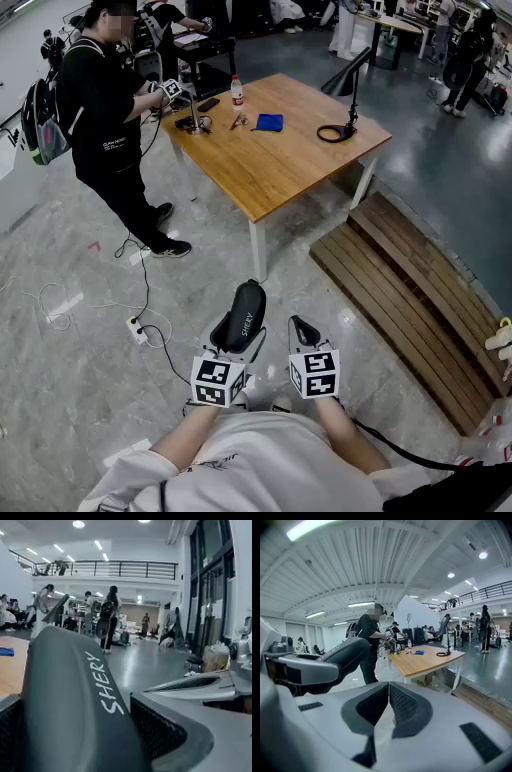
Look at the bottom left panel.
Compare the depth of the point at x=93, y=549 and the point at x=197, y=541. Which is farther?
=> point at x=93, y=549
The point at x=68, y=688 is less than 0.5 ft from camera, true?
=> yes
I want to know how far the point at x=140, y=540 is from the camera. Measure in feet. Number only.
=> 20.4
